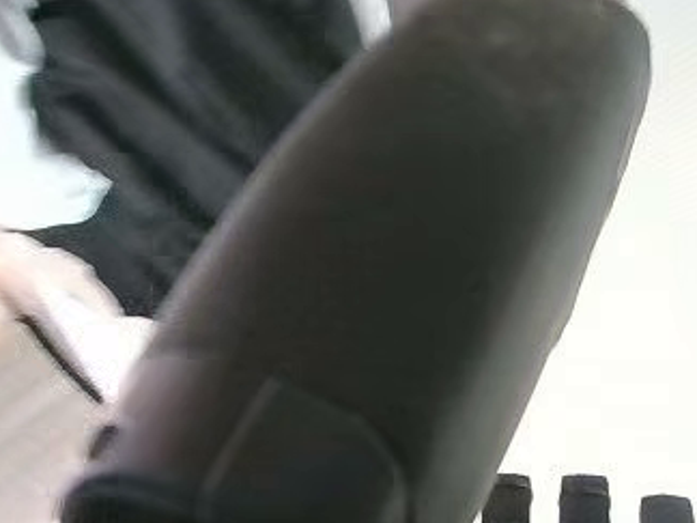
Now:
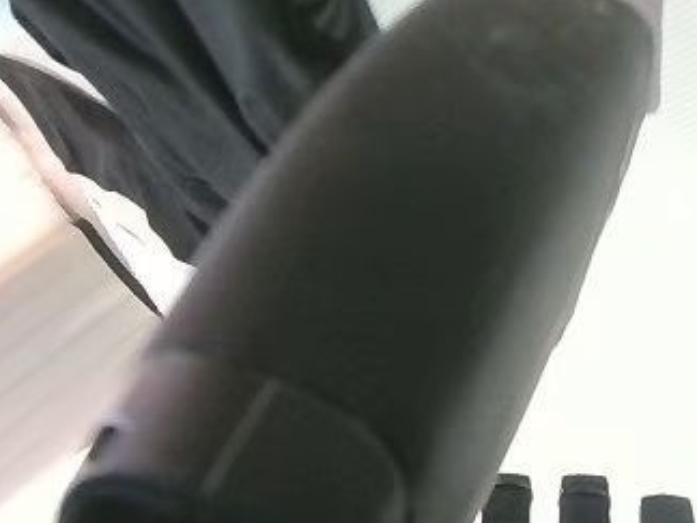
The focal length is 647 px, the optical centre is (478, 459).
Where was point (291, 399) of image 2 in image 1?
on the gripper
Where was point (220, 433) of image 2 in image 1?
on the gripper
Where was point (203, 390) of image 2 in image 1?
on the gripper
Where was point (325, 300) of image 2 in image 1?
on the gripper
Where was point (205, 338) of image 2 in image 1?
on the gripper
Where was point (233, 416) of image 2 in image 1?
on the gripper
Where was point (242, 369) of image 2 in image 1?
on the gripper
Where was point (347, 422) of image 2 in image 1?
on the gripper
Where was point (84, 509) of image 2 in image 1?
on the gripper
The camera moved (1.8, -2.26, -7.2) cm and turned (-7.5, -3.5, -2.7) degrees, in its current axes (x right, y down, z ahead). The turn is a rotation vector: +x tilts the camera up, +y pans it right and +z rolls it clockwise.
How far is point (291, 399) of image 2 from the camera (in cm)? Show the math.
Same point in image 1: it moves with the camera, so can't triangulate
Depth ≈ 5.5 cm
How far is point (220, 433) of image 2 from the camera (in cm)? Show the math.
Same point in image 1: it moves with the camera, so can't triangulate
Depth ≈ 5.3 cm
